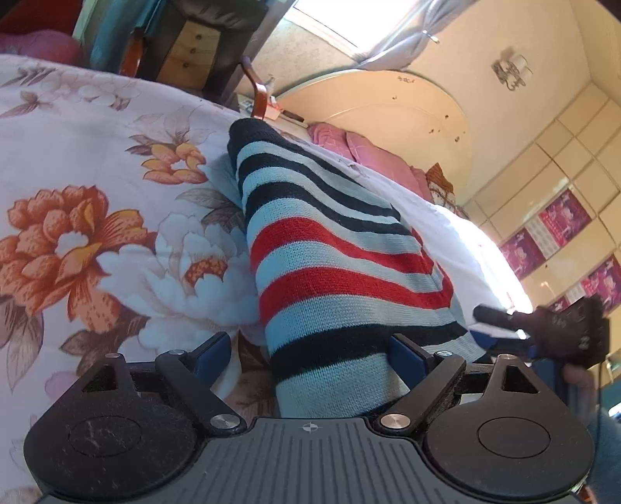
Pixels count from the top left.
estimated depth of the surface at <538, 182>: 2.06 m
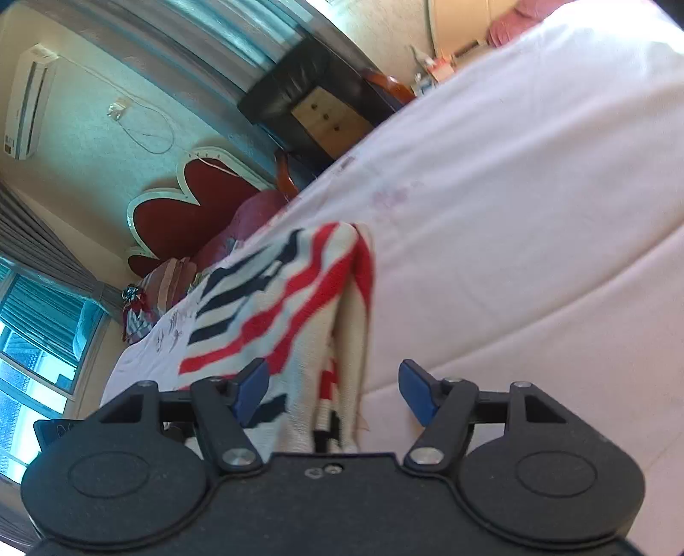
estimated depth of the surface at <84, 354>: 1.72 m
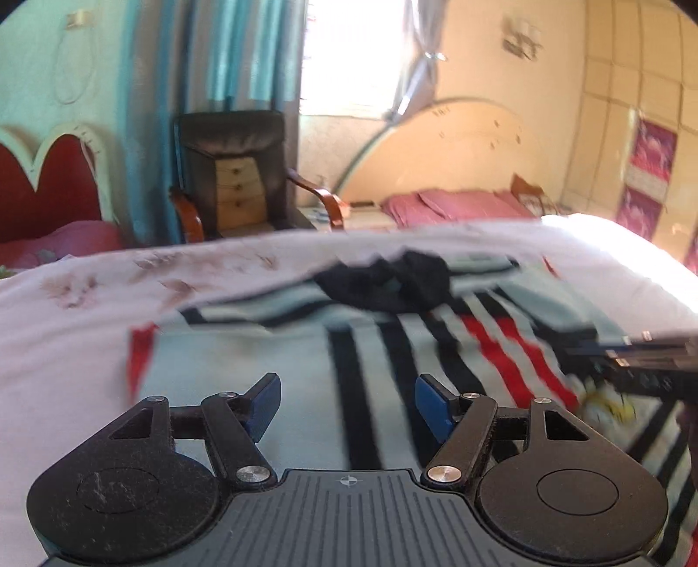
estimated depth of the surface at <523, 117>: 1.79 m
